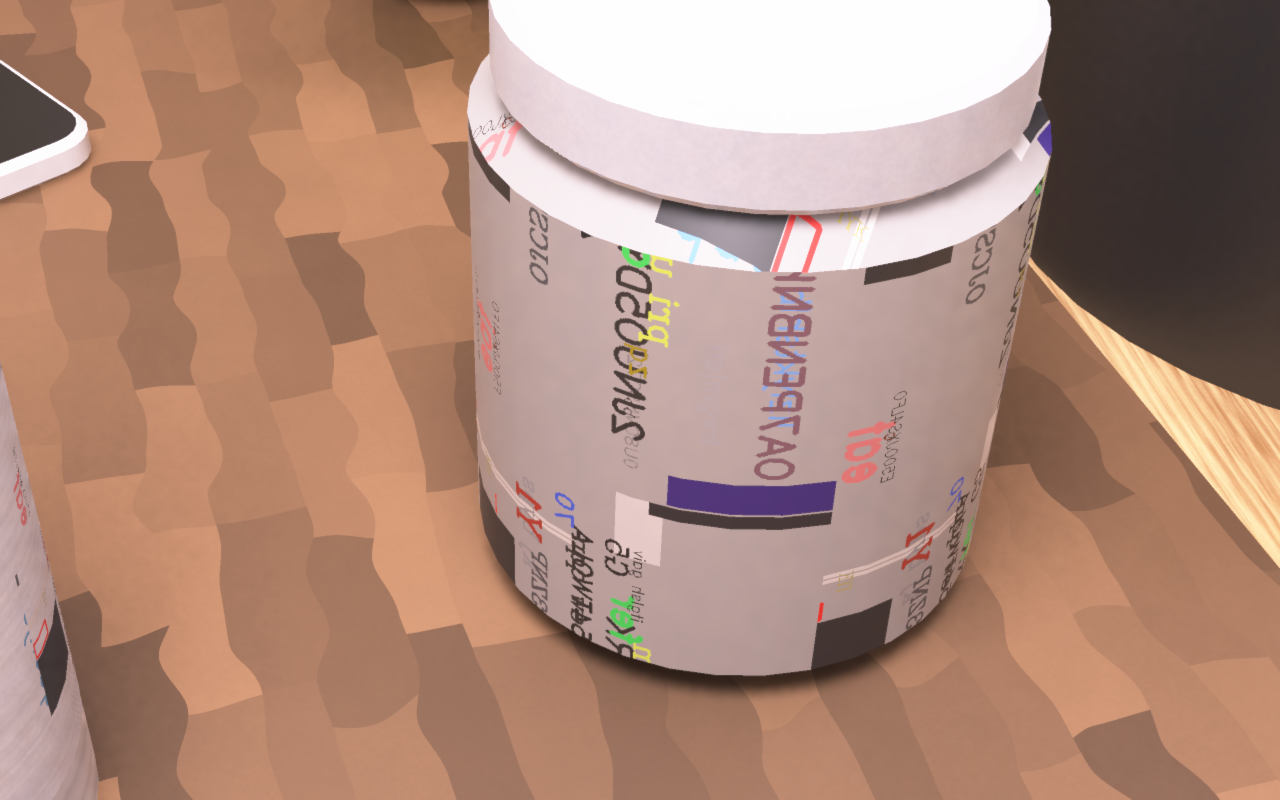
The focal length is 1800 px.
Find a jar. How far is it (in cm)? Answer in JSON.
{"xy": [747, 310], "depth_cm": 22.8}
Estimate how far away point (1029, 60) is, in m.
0.23
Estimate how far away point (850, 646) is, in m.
0.27
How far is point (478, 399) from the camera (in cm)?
28.1
